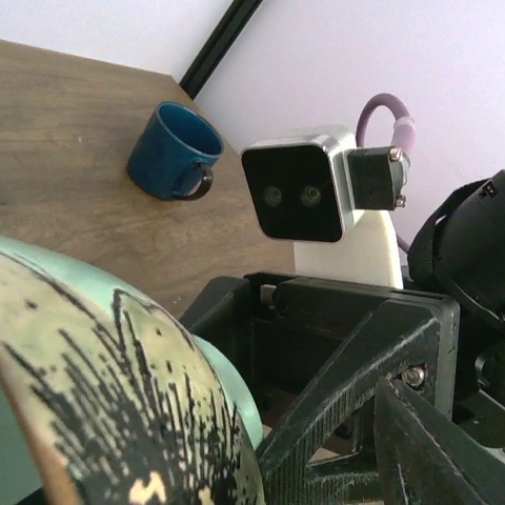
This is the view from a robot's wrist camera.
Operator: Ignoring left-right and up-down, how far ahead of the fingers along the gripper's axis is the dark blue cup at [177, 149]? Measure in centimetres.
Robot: 38.5 centimetres
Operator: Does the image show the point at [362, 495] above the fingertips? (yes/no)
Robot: No
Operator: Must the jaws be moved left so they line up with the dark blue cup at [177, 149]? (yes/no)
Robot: Yes
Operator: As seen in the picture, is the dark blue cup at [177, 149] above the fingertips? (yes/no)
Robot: Yes
